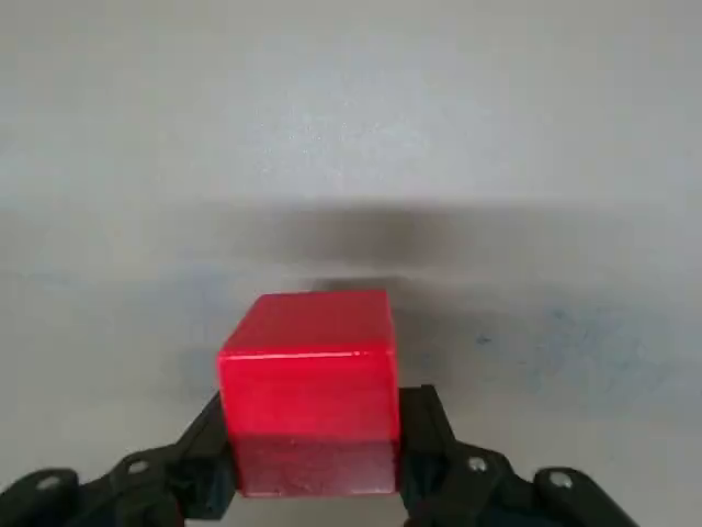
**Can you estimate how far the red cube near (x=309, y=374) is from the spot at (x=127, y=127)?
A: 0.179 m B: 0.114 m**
A

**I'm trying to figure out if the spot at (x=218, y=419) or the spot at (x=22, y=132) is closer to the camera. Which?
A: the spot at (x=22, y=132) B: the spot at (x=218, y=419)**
B

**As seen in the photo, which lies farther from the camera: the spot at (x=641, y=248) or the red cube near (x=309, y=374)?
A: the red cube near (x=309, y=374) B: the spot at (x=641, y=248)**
B

